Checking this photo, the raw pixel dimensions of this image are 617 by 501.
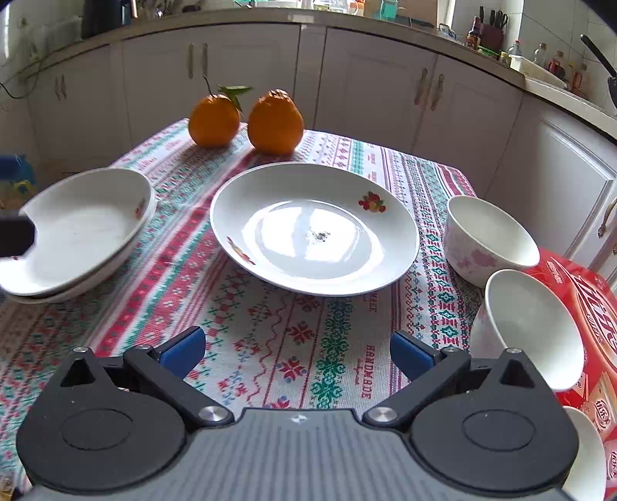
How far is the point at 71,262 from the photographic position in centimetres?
20.6

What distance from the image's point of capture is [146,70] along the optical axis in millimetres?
849

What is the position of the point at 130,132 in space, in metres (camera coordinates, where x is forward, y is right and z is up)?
(1.058, -0.777, 0.611)

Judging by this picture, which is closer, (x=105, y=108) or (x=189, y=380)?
(x=189, y=380)

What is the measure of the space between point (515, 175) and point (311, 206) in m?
0.964

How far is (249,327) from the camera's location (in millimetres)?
194

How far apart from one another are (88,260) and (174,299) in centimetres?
10.2

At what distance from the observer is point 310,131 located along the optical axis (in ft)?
1.563

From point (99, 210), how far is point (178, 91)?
3.125 feet

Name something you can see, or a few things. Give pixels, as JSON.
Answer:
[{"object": "red printed package", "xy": [590, 300]}]

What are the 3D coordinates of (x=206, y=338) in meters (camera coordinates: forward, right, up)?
(0.184, -0.062, -0.050)

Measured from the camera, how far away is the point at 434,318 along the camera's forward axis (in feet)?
0.709

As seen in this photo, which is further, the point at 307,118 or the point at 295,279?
the point at 307,118

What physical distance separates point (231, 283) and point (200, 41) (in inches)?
41.09

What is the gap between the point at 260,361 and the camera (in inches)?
6.96

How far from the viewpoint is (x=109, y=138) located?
1.081 meters

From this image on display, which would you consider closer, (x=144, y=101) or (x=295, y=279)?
(x=295, y=279)

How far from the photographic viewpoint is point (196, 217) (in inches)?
10.78
